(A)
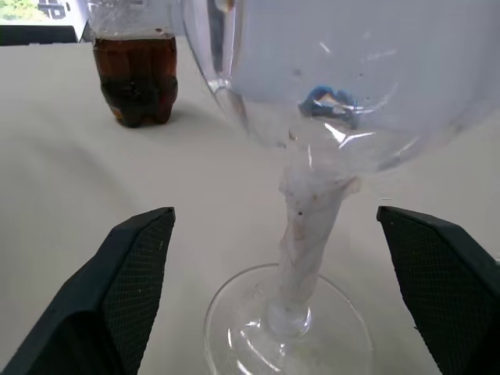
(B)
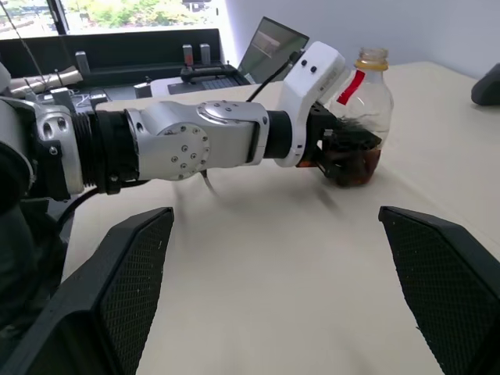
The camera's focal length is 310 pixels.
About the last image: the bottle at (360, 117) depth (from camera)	31.9 centimeters.
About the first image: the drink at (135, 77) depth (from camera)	25.2 centimeters.
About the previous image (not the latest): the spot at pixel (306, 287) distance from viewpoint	11.3 centimeters.
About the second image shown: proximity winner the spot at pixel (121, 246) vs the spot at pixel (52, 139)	The spot at pixel (121, 246).
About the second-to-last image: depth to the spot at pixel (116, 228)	7.6 centimeters.
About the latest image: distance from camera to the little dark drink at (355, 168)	32.8 centimeters.
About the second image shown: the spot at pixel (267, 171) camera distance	36.4 centimeters.
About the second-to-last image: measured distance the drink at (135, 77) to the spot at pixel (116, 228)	21.2 centimeters.
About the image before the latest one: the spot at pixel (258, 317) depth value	12.7 centimeters.
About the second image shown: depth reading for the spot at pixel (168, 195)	33.1 centimeters.
